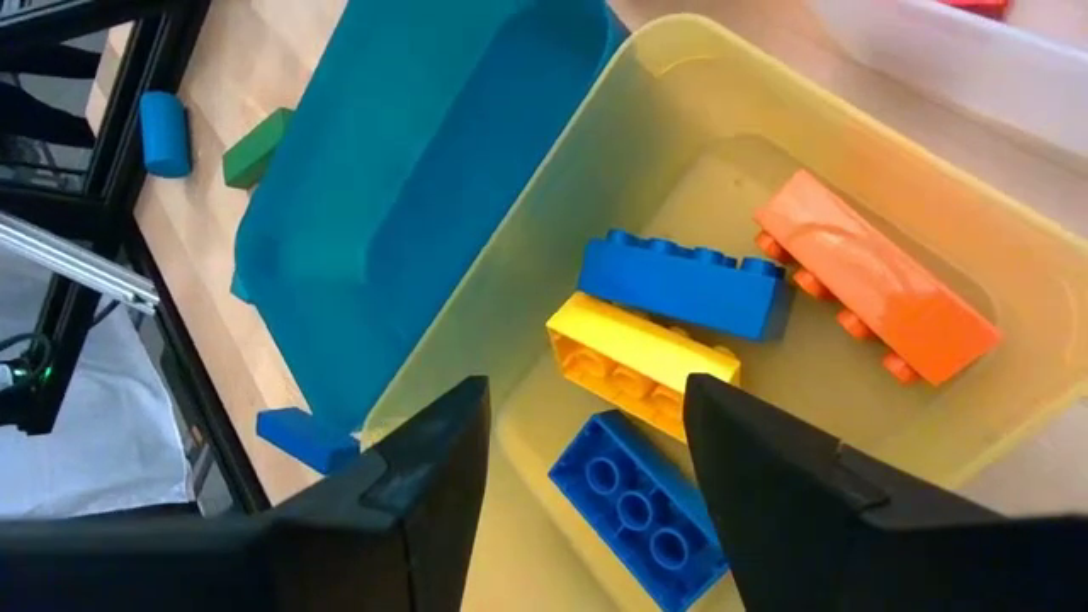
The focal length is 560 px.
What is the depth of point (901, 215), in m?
0.15
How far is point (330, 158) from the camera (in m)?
0.26
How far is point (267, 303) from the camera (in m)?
0.25
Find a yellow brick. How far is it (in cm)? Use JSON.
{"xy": [638, 356], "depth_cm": 17.8}
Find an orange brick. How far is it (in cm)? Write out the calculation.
Location: (867, 271)
Endpoints: (769, 200), (965, 368)
Size in pixels = √((965 − 769)² + (368 − 200)²) = 258 px
Actual size ≈ 6.4 cm
Depth = focal length × actual size / size in pixels = 560 × 6.4 / 258 = 13.9 cm
